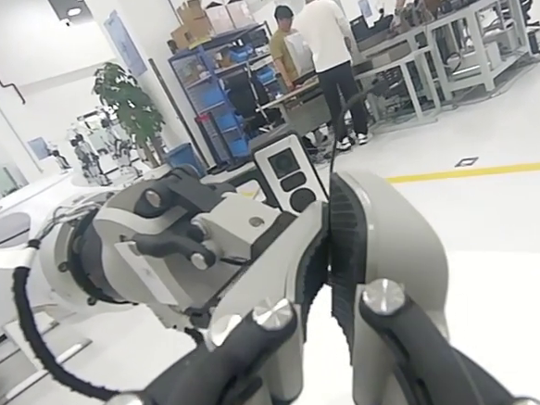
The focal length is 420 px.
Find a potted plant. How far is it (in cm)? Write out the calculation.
Location: (117, 88)
Edge pixels: (99, 66), (162, 147)
Apparent size = √((162 - 99)² + (147 - 66)²) = 103 px
Physical size ≈ 123.6 cm
Depth = focal length × physical size / apparent size = 420 × 123.6 / 103 = 504.0 cm
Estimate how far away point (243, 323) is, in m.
0.084
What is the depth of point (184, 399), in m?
0.069
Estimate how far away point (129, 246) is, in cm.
18.2
